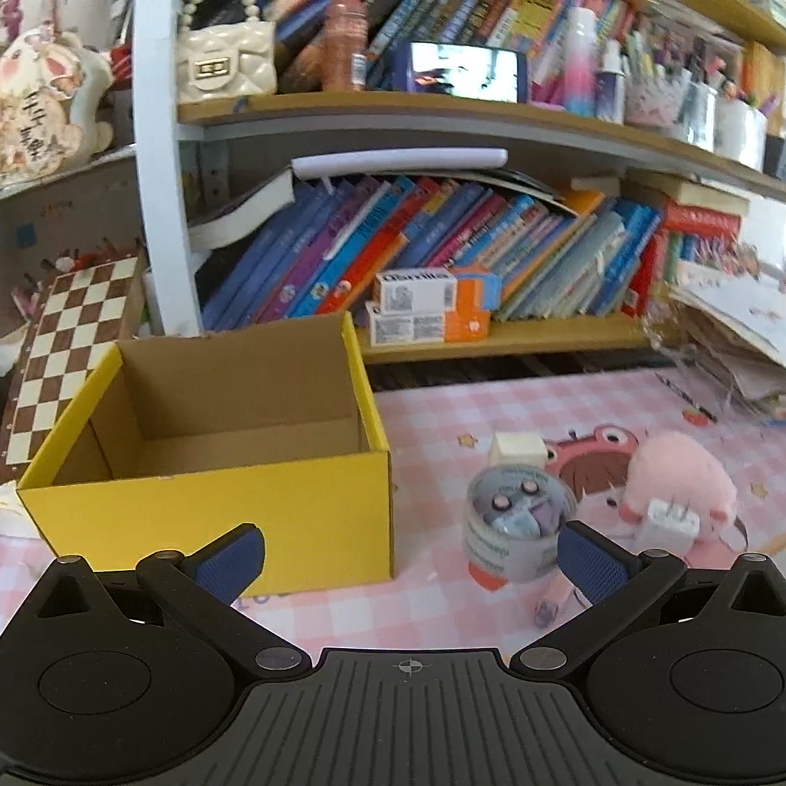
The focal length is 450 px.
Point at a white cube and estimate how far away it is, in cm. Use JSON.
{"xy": [509, 446], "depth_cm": 35.6}
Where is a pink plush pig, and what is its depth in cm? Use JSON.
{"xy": [671, 468], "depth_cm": 31.7}
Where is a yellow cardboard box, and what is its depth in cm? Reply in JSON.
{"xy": [184, 440], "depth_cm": 43.0}
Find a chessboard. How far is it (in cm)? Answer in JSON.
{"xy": [86, 309], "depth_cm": 39.9}
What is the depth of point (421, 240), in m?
0.523
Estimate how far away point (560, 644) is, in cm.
6.3
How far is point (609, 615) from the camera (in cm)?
6.9
